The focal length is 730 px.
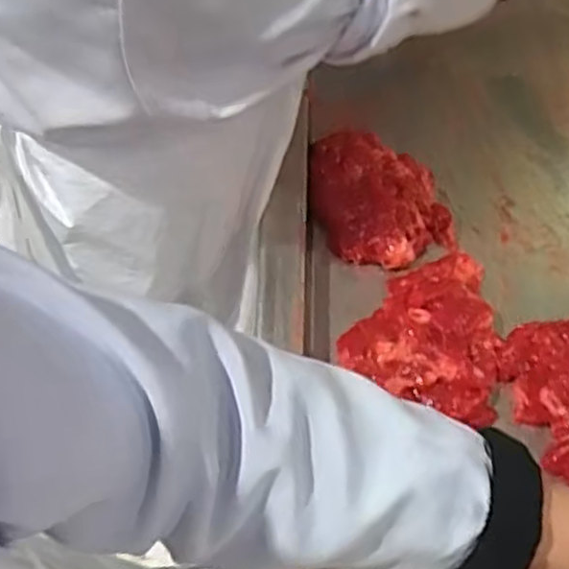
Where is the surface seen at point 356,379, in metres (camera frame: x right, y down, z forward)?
(0.038, 0.048, 0.383)

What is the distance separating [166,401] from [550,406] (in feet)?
1.281

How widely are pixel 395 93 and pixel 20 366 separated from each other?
2.184 ft

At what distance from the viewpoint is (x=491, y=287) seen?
0.676 meters

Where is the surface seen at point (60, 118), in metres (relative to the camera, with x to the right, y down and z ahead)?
(-0.148, -0.112, 0.505)

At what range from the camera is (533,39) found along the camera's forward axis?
829mm

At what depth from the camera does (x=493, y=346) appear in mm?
620

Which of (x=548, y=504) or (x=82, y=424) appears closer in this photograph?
(x=82, y=424)

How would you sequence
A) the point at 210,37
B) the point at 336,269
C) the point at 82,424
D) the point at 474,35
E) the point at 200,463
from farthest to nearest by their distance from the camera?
the point at 474,35 > the point at 336,269 > the point at 210,37 > the point at 200,463 > the point at 82,424

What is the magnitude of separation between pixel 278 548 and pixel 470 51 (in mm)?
651

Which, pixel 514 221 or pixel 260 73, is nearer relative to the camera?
pixel 260 73

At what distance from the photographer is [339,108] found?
2.691 ft

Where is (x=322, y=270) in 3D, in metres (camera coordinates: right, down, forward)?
(0.036, -0.014, 0.686)

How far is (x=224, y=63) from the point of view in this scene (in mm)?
469

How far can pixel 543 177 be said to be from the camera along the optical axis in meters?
0.732

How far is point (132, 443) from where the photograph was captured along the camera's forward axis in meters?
0.299

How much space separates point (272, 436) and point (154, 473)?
0.176 feet

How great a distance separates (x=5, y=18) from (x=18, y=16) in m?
0.014

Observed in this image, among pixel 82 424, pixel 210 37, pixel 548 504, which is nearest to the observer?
pixel 82 424

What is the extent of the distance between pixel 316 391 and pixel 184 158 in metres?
0.293

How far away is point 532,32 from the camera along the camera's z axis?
83.5 centimetres

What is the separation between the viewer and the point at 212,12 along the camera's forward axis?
1.418 feet

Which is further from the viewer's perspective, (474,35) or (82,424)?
(474,35)
